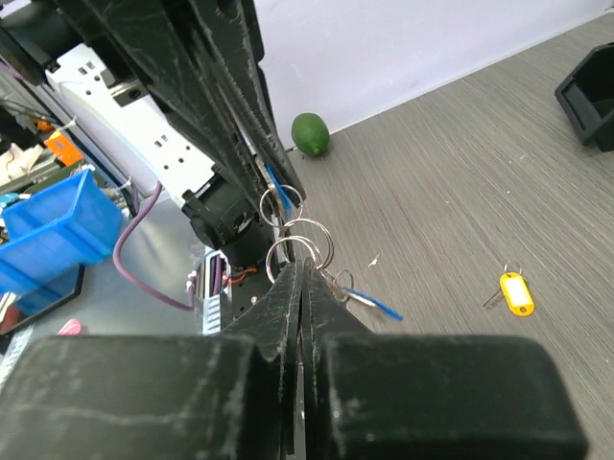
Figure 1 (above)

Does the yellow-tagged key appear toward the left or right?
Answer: Right.
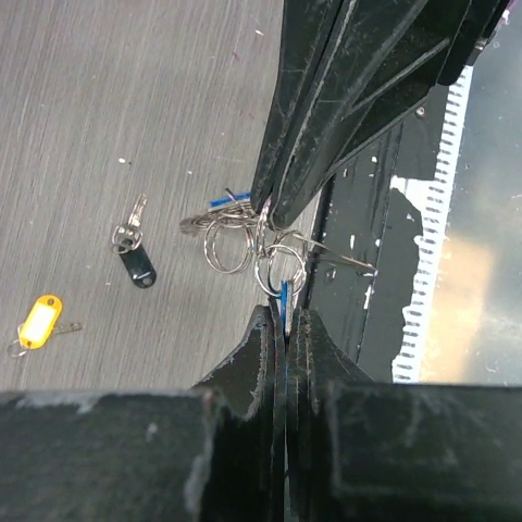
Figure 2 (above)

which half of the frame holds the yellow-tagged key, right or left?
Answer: Left.
